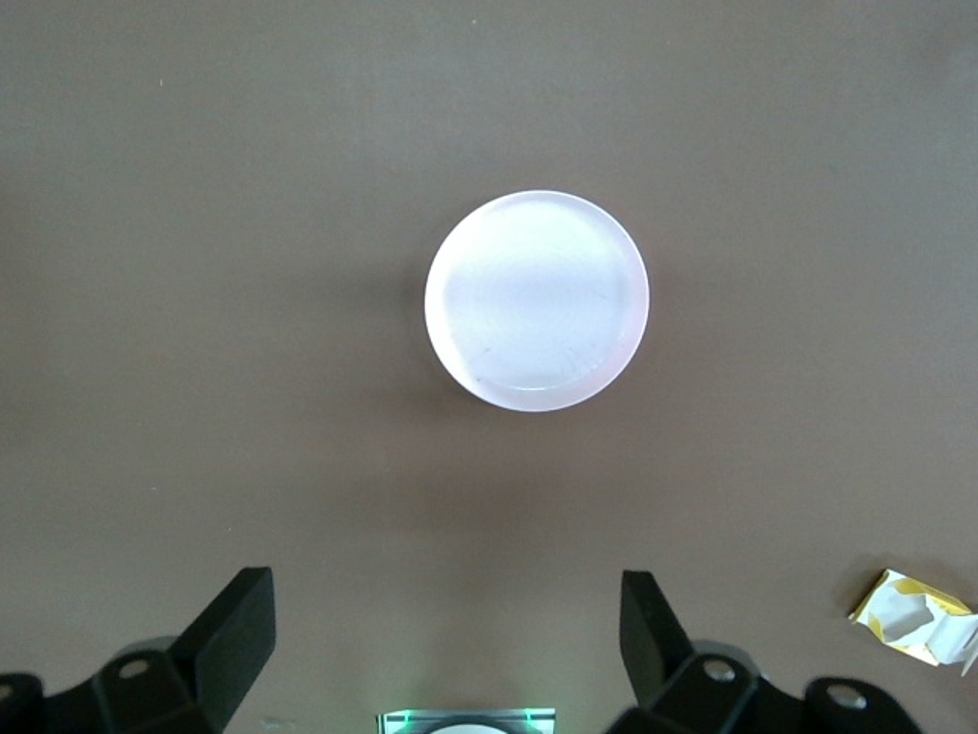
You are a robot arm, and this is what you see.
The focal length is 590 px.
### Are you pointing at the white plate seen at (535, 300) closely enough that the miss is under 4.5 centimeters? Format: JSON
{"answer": false}

